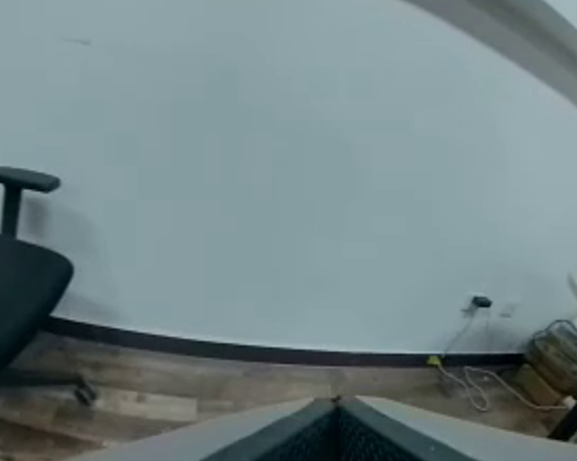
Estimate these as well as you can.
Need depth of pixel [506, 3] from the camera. around 0.736 m
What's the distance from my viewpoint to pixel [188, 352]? around 1.141 m
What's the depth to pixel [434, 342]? around 1.290 m
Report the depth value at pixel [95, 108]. around 0.796 m
